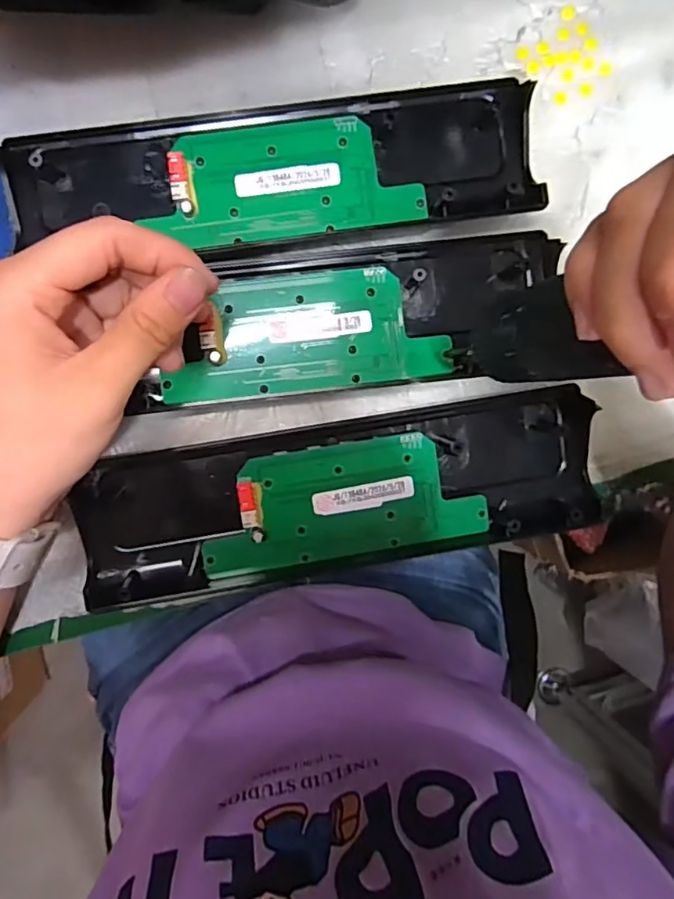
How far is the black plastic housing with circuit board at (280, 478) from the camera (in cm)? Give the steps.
Opposite edges: (80, 536), (589, 455)
Physical span ≈ 24.9 cm
Span in the image = sqrt((589 - 80)^2 + (536 - 455)^2) = 515 px
Focal length ≈ 560 px
Distance from the camera = focal length * physical span / span in the image = 560 * 24.9 / 515 = 27.1 cm
